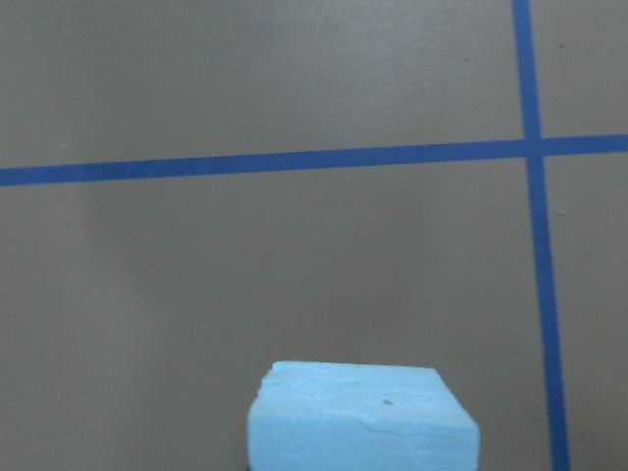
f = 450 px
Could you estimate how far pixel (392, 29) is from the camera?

25.7 cm.

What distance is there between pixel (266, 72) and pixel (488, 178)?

13.9 cm.

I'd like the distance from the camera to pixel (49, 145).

25.7 cm.

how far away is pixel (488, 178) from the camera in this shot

25.4 cm.

